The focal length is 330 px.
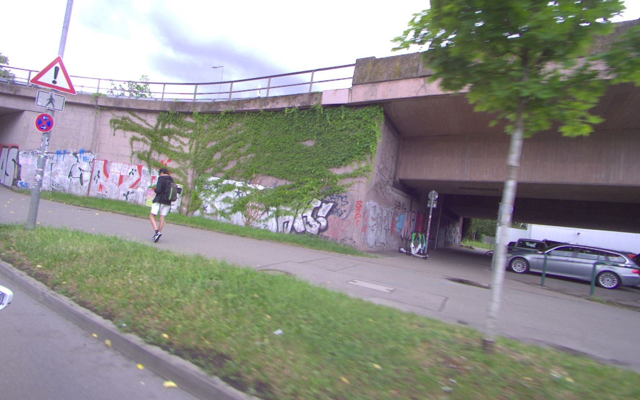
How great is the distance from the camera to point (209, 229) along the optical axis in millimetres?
12780

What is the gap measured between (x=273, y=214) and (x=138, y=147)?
923 cm

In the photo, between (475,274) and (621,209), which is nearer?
(475,274)

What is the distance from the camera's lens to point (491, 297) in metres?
7.50

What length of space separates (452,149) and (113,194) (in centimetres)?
1780

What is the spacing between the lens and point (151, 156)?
17.7m

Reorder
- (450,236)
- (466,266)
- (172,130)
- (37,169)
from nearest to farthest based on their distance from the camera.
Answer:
(466,266) < (172,130) < (37,169) < (450,236)

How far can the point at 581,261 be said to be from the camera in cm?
1233

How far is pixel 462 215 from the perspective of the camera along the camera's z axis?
113ft

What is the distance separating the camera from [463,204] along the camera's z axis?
85.0ft

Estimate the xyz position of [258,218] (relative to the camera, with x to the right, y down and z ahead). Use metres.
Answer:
(-2.87, 0.40, 15.03)

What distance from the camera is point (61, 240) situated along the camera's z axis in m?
6.37

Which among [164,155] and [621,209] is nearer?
[164,155]

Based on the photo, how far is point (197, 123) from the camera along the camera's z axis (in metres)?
17.0

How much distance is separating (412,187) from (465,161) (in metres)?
4.04

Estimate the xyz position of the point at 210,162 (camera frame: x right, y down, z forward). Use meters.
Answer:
(-5.53, -2.24, 16.45)

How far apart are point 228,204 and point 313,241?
5307 millimetres

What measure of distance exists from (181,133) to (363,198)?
1059 cm

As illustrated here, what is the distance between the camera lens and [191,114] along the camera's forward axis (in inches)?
676

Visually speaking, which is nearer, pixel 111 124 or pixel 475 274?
pixel 475 274

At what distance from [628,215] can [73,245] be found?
27.6m

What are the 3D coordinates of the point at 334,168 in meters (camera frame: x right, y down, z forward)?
(0.53, -1.57, 13.35)

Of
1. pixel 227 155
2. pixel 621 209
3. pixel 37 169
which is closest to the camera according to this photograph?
pixel 227 155
